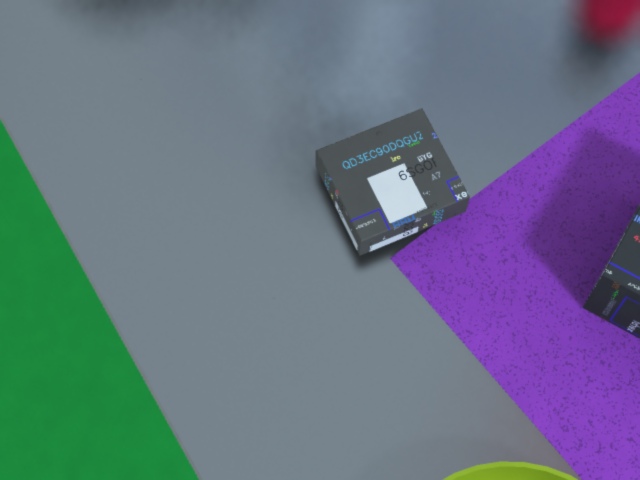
(1) How far from the camera would you say the spot at 173,147 is? Tell me briefly.
Solution: I'd estimate 881 mm.
(2) how about the box at pixel 391,181, is it farther than 2100 mm from the camera
True or false?
Solution: false
(3) Estimate depth: the spot at 129,414. Tell me briefly.
Solution: Somewhere near 1533 mm.
(4) which one closer to camera, the spot at 104,78 or the spot at 627,290? Tell me briefly.
Solution: The spot at 627,290, it seems.
(5) How far apart, point to point, are the box at pixel 391,181 and the spot at 633,323? Tell me briefly.
Solution: Close to 188 mm.
(6) What's the camera depth reading for the spot at 633,323? Tell me briefly.
Solution: Maybe 810 mm.
